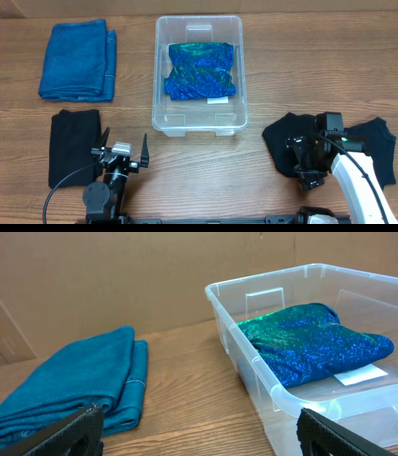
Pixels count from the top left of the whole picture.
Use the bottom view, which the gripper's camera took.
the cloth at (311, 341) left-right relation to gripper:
right
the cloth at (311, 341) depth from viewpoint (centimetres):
34.2
